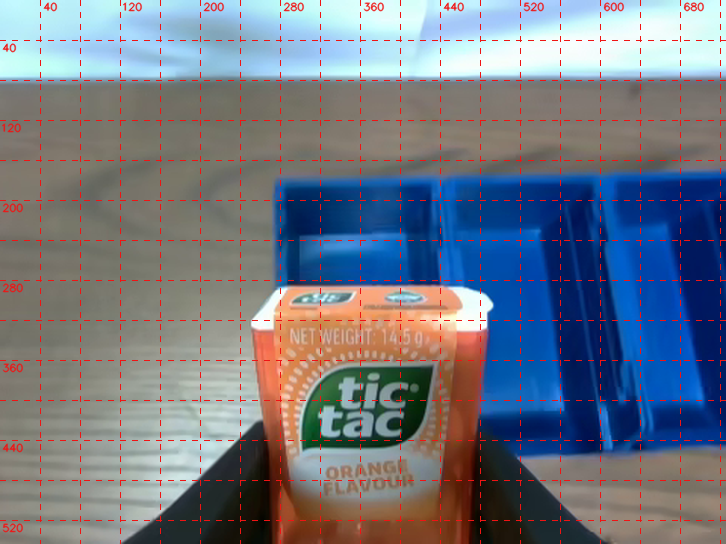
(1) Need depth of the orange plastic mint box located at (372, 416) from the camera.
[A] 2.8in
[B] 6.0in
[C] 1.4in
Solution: A
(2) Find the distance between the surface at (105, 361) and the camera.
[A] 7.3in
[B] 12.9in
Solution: B
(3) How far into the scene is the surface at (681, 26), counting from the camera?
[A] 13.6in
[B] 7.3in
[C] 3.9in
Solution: A
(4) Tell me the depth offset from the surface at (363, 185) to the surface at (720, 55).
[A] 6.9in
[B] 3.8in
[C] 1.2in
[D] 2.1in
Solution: B
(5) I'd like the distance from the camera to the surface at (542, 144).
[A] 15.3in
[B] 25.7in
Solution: A
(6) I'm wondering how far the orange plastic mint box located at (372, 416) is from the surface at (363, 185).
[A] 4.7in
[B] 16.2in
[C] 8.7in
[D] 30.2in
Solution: C
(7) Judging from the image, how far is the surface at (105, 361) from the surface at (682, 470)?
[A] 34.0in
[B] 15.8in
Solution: B
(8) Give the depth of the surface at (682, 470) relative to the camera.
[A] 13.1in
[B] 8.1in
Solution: A
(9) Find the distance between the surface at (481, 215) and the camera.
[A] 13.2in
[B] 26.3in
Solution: A
